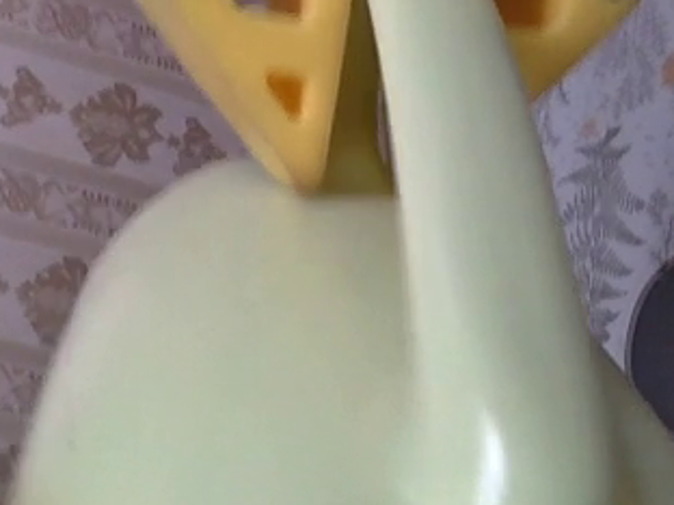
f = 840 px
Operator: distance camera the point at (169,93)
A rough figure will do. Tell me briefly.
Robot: I'd estimate 668mm.
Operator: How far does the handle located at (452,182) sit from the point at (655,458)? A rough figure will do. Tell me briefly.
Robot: 28mm
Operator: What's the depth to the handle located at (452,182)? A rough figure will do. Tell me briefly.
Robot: The camera is 67mm from the handle located at (452,182).
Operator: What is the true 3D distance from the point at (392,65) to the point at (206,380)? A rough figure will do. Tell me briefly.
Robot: roughly 32mm
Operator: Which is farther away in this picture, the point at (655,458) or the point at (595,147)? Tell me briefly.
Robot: The point at (595,147) sits farther back.
